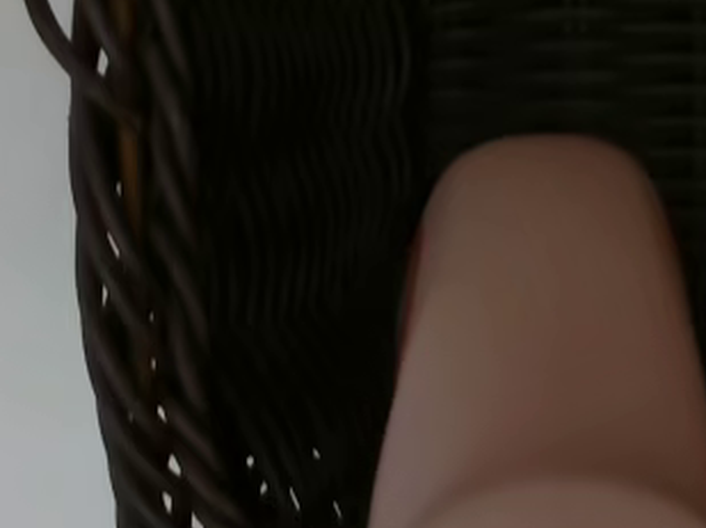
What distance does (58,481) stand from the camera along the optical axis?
26.0 cm

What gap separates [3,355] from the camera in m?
0.259

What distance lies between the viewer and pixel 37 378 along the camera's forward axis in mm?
259

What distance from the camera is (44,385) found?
0.259m

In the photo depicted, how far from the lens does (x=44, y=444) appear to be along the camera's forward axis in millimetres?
260
